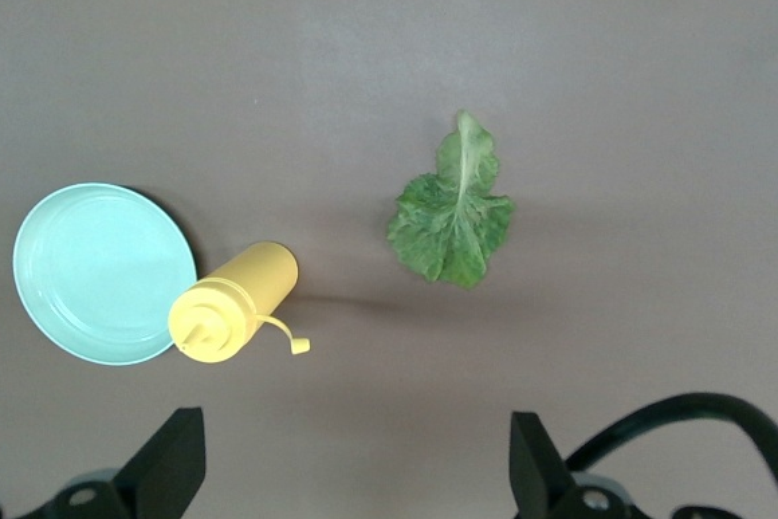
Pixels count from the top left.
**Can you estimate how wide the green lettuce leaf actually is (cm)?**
10.7 centimeters.

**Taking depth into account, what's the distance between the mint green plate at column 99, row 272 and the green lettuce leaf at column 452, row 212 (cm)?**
38.8 centimeters.

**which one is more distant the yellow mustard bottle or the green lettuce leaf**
The green lettuce leaf.

